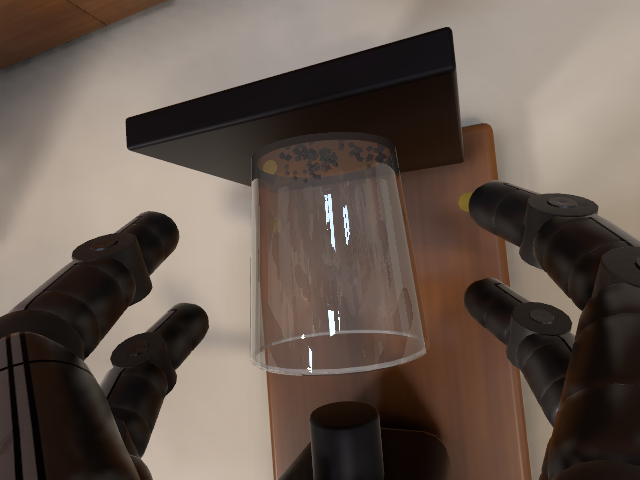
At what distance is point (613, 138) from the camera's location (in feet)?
0.614

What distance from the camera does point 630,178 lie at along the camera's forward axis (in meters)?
0.184

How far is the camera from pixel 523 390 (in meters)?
0.198

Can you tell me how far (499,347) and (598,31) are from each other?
6.42 inches

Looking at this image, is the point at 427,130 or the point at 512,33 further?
the point at 512,33

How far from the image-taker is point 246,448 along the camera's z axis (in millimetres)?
256

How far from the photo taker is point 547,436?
19.4cm

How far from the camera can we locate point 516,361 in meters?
0.120

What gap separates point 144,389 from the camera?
0.108 metres

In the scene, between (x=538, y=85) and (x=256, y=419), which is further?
(x=256, y=419)

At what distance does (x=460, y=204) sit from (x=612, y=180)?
7.2cm

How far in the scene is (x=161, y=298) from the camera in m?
0.287

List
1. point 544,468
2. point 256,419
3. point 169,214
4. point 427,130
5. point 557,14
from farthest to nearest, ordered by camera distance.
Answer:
1. point 169,214
2. point 256,419
3. point 557,14
4. point 427,130
5. point 544,468

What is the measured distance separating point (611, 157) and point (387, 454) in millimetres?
175

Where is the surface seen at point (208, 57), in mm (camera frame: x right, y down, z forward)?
(-80, -131, 278)

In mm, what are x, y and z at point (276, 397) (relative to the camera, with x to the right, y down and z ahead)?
(-26, 93, 229)

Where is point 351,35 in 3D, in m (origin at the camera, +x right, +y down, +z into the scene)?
(0.019, -0.126, 0.238)

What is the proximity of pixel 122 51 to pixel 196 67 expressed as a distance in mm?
78

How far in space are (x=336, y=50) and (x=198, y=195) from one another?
0.135 metres

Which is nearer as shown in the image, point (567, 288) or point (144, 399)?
point (567, 288)

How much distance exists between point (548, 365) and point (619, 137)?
0.476 ft

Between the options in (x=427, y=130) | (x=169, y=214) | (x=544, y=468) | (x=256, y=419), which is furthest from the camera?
(x=169, y=214)

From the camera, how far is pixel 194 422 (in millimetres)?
272
